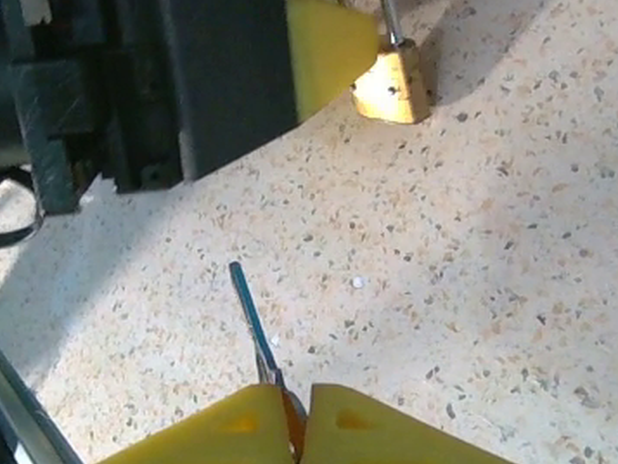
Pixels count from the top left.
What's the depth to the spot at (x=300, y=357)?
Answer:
23.6 centimeters
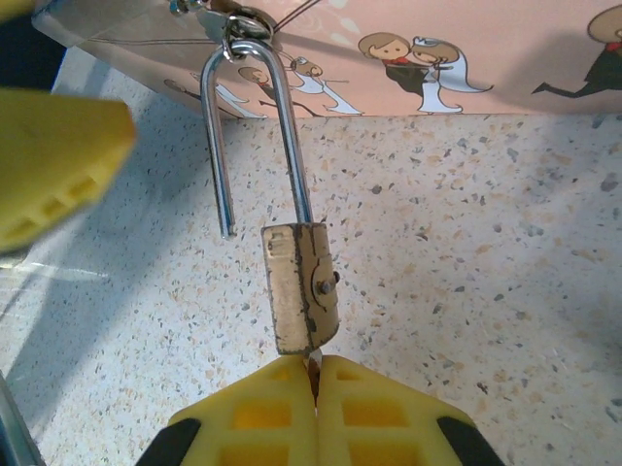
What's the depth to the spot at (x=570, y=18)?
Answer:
6.9 centimeters
